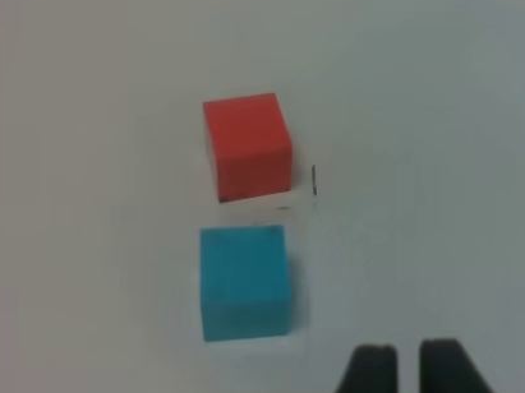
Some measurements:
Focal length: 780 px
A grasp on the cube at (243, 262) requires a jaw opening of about 1.6 inches.
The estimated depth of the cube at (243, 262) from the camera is 14.3 inches.
